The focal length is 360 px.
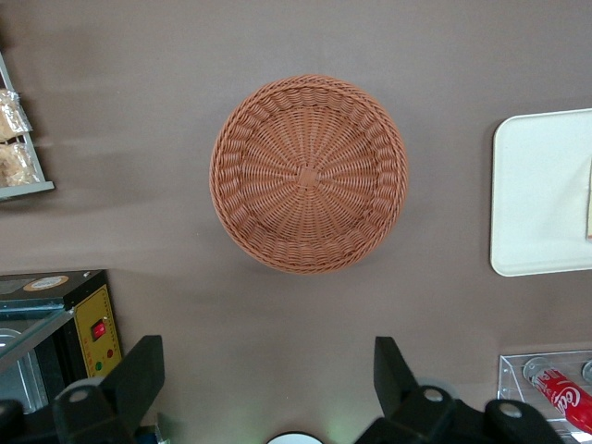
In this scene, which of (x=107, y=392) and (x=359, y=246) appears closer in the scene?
(x=107, y=392)

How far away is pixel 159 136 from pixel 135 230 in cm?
16.6

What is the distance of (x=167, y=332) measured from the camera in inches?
25.83

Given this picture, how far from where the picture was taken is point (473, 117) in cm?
56.1

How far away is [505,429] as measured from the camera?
0.088m

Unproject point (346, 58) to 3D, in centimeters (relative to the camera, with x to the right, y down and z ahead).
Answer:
(7.3, -25.5, 54.3)

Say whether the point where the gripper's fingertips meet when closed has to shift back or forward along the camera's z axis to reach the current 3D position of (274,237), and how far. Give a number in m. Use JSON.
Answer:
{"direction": "forward", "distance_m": 0.429}

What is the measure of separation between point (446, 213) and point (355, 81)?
0.853 feet

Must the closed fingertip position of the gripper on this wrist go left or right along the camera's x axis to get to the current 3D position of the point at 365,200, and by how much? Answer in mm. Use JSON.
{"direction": "right", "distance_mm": 121}

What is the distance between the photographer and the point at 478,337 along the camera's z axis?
650mm

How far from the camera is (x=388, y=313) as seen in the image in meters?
0.641

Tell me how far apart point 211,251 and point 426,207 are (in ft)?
1.219

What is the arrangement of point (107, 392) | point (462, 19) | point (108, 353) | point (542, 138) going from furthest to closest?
point (108, 353), point (542, 138), point (462, 19), point (107, 392)

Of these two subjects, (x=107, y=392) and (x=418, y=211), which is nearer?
(x=107, y=392)

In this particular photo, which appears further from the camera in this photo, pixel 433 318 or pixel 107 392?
pixel 433 318

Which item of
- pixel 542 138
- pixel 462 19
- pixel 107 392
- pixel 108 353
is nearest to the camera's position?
pixel 107 392

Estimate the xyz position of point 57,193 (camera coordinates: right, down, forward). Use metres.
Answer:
(-0.404, -0.055, 0.598)

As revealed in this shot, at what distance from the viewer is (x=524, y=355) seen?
2.151 ft

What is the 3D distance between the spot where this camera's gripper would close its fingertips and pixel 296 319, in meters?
0.496

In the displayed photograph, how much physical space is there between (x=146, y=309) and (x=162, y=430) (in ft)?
0.859

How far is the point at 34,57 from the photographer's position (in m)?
0.549

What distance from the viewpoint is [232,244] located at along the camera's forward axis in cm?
61.5

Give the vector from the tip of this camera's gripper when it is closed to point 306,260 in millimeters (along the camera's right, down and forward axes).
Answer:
(25, 2, 415)

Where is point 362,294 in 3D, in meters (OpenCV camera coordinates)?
(0.112, 0.120, 0.633)

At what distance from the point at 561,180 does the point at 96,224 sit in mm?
778

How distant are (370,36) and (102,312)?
2.028 feet

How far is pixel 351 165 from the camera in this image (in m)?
0.568
